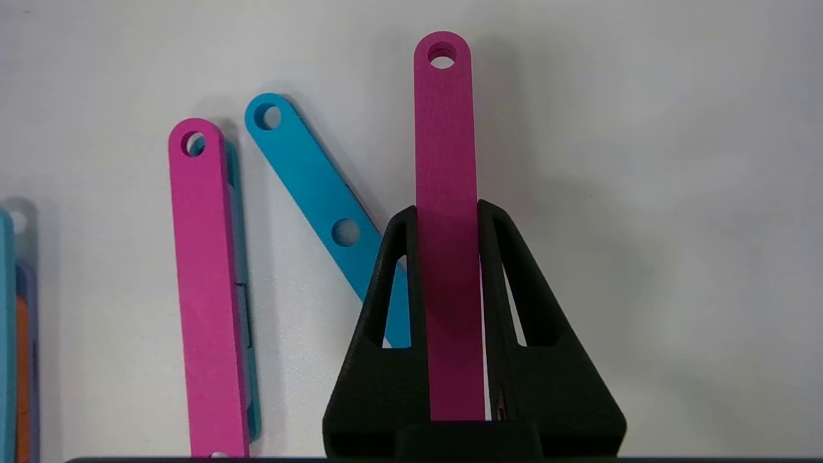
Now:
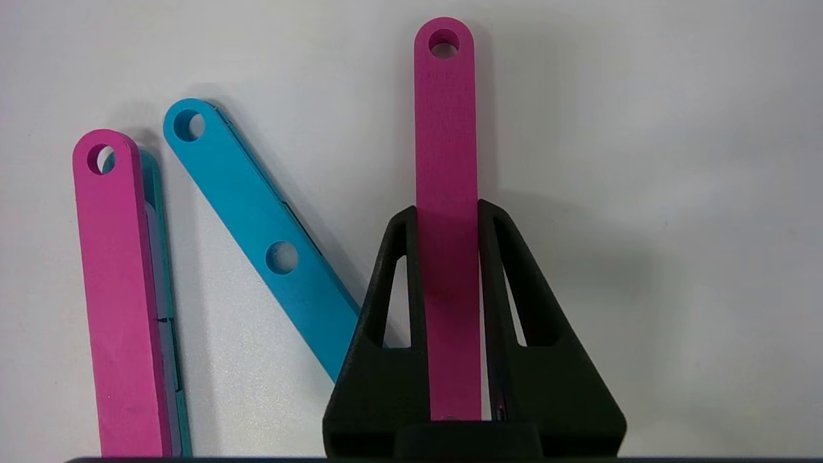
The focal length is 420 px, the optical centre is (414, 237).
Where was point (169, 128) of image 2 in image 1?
[250, 119]
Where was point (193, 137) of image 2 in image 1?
[268, 127]
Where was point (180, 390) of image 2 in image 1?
[251, 346]
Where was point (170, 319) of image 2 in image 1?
[244, 284]
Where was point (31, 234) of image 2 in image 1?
[125, 208]
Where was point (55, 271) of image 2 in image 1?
[145, 240]
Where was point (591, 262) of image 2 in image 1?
[616, 244]
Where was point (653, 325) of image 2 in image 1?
[669, 300]
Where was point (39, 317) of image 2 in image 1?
[131, 280]
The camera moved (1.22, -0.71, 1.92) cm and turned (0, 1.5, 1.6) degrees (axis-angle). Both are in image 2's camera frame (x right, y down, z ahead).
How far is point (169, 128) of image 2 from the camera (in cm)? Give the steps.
Same point in image 1: (250, 119)
Lens distortion: small
With the camera's turn undone = (250, 119) rotated by (0, -1.5, -1.6) degrees = (234, 123)
Parallax in x = 234 − 169 = 65 px
Pixels from centre = 234 − 414 = -180 px
Depth = (focal length × move right − pixels from centre × move ahead) ÷ parallax = (420 × 1.22 − (-180) × 1.92) ÷ 65 = (512.4 − (-345.6)) ÷ 65 = 858 ÷ 65 = 13.2 cm
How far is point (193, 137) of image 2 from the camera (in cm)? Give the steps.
Same point in image 1: (268, 127)
Lens distortion: small
With the camera's turn undone = (268, 127) rotated by (0, -1.5, -1.6) degrees = (253, 130)
Parallax in x = 253 − 193 = 60 px
Pixels from centre = 253 − 414 = -161 px
Depth = (focal length × move right − pixels from centre × move ahead) ÷ parallax = (420 × 1.22 − (-161) × 1.92) ÷ 60 = (512.4 − (-309.12)) ÷ 60 = 821.52 ÷ 60 = 13.7 cm
